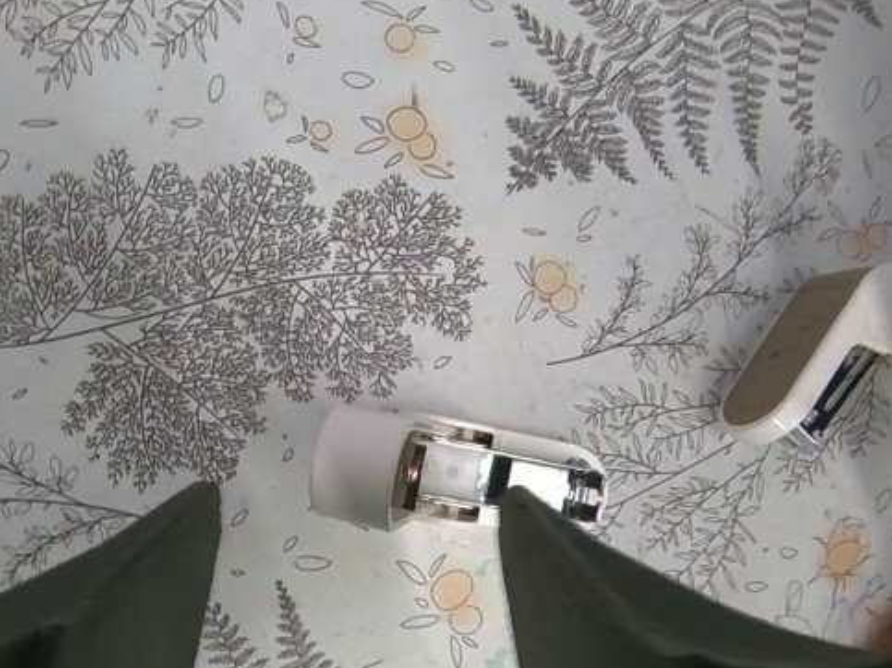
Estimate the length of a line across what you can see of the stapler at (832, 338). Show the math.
Real size ≈ 3.4 cm
Endpoints: (798, 289), (862, 383)
Apparent size = √((862 - 798)² + (383 - 289)²) = 114 px
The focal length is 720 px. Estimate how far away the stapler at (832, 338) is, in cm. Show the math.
Distance from the camera = focal length · real size / apparent size = 720 · 3.4 / 114 = 21.5 cm
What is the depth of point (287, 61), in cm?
19.4
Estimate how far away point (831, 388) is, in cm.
20.2
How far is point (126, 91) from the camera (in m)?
0.186
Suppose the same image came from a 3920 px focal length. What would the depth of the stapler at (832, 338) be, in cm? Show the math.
Distance from the camera = focal length · real size / apparent size = 3920 · 3.4 / 114 = 116.9 cm
